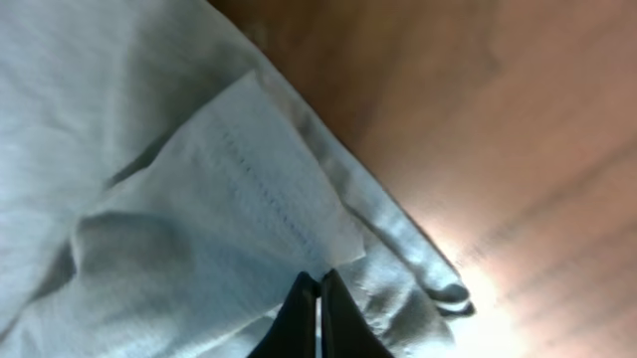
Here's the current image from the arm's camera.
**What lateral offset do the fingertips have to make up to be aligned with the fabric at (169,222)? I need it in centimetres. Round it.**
Roughly 5 centimeters to the left for the fabric.

